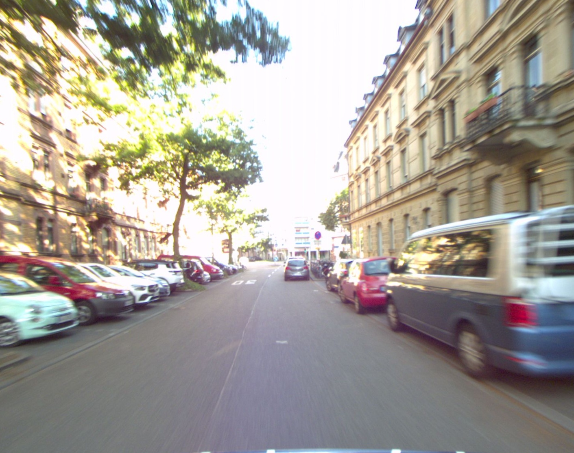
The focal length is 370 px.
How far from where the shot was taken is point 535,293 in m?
3.45

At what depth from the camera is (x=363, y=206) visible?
31.9 meters

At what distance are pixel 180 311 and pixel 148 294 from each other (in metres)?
1.27

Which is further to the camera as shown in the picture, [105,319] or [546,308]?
[105,319]

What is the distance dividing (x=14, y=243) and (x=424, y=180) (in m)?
20.1

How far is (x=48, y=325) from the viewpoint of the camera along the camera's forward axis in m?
6.93

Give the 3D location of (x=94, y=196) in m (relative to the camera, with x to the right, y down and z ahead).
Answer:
(-13.31, -1.97, 25.26)

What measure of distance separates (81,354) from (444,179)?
15.6 metres

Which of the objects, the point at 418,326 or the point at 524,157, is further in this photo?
the point at 524,157

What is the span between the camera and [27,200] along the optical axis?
701 inches

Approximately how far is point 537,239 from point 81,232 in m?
24.8

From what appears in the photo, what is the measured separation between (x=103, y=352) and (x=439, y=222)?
1518 cm

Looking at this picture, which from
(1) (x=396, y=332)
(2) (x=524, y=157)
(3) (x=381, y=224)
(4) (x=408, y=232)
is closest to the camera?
(1) (x=396, y=332)

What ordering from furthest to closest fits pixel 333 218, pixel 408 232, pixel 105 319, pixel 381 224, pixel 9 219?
pixel 333 218 > pixel 381 224 > pixel 408 232 > pixel 9 219 > pixel 105 319

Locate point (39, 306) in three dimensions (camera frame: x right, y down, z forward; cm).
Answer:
(-500, 164, 710)

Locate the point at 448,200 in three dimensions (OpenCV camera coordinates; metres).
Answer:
(7.17, -1.03, 17.15)

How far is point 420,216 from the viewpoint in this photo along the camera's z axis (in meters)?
20.0

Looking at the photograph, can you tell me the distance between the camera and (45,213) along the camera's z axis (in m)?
19.2

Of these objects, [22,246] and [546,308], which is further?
[22,246]

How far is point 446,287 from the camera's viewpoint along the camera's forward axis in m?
5.07

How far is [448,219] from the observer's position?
17.0m

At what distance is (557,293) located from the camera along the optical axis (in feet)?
11.9

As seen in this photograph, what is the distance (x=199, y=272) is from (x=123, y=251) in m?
11.5
